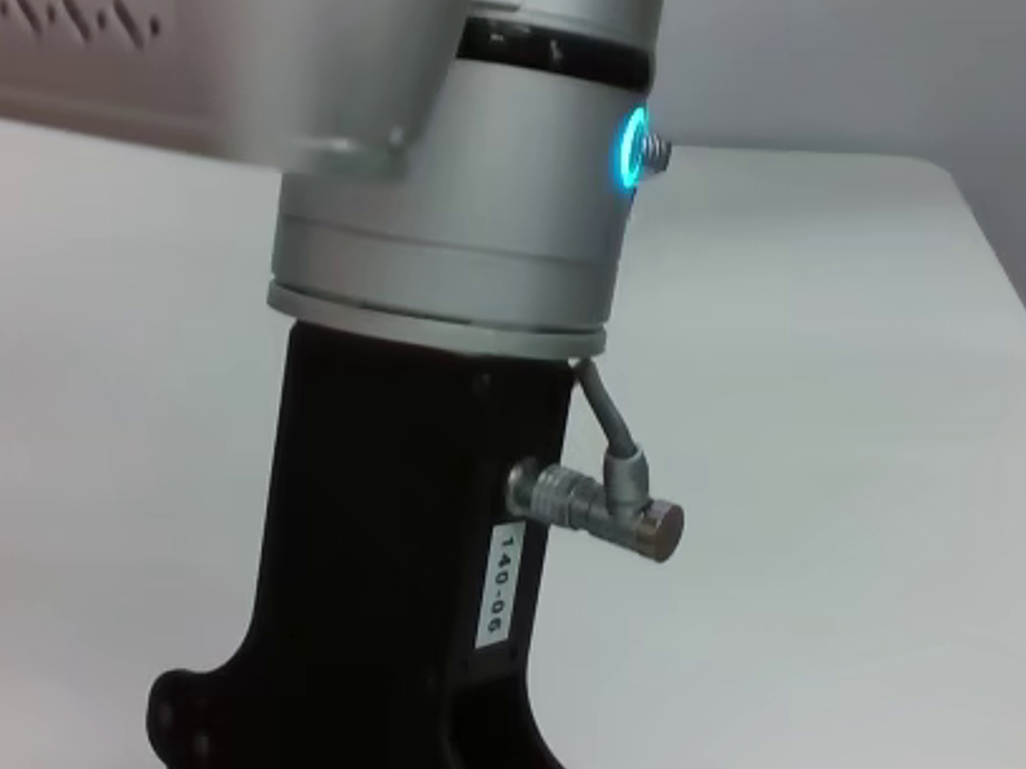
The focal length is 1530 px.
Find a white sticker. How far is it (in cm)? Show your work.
Pixel: (509, 534)
Edge pixels: (491, 644), (508, 524)
Apparent size = √((508 − 491)² + (644 − 524)²) = 121 px
Actual size ≈ 1.8 cm
Distance = focal length × actual size ÷ apparent size = 1530 × 1.8 ÷ 121 = 22.8 cm
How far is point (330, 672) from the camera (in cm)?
22.3
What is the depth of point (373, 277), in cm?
20.8
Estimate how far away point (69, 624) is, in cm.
42.7
